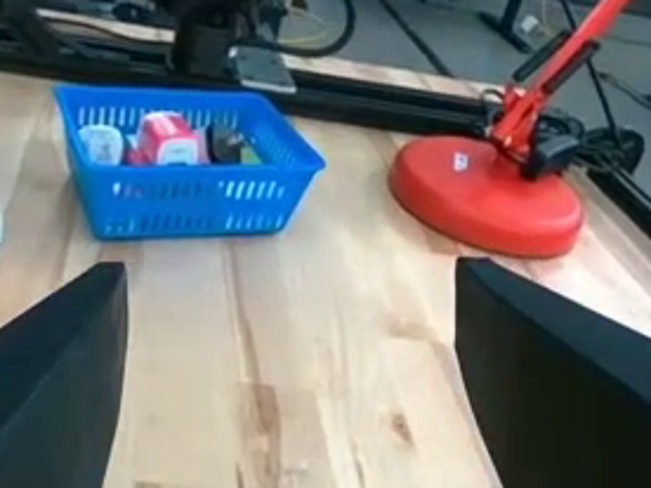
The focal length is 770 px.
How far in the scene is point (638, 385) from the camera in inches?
2.90

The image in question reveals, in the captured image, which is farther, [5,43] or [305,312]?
[5,43]

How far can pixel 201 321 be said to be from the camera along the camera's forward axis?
0.412 metres

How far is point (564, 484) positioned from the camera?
8.5 cm

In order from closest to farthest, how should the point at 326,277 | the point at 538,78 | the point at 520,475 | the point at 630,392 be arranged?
the point at 630,392
the point at 520,475
the point at 326,277
the point at 538,78

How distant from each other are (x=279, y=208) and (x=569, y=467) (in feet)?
1.336

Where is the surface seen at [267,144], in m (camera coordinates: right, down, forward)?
(-0.041, -0.069, 0.524)

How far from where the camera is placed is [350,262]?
503 millimetres

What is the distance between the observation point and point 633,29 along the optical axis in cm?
487.4

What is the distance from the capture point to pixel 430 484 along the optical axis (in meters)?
0.362

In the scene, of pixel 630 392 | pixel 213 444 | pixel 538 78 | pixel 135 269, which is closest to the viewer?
pixel 630 392

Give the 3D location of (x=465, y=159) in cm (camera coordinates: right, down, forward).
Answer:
(11.0, -6.9, 63.0)

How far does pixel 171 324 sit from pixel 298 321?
7.3 centimetres

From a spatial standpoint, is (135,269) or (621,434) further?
(135,269)

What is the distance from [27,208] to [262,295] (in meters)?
0.155

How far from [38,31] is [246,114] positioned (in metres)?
0.213

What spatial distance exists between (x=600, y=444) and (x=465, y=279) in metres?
0.032

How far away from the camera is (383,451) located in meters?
0.371

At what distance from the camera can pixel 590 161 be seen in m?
0.716

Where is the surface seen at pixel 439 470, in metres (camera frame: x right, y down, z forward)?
(0.050, 0.102, 0.371)

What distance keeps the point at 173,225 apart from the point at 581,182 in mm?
418

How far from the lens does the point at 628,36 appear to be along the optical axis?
485.6cm

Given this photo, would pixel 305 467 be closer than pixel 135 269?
Yes
